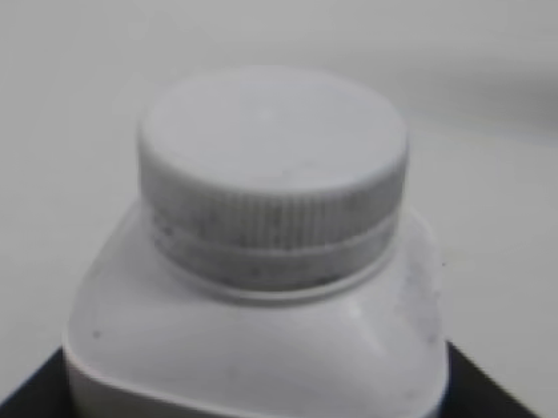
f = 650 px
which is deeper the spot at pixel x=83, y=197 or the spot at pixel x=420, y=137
spot at pixel x=420, y=137
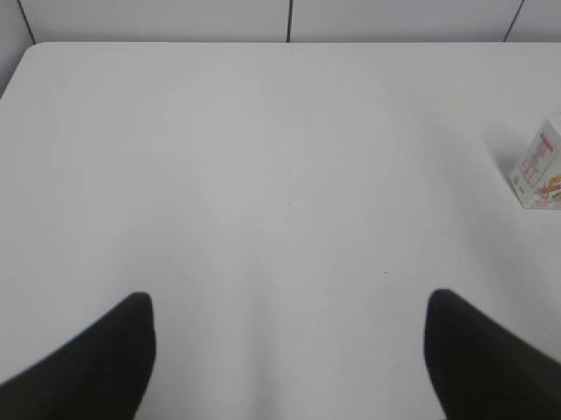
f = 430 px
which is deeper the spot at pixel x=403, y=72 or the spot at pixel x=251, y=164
spot at pixel x=403, y=72
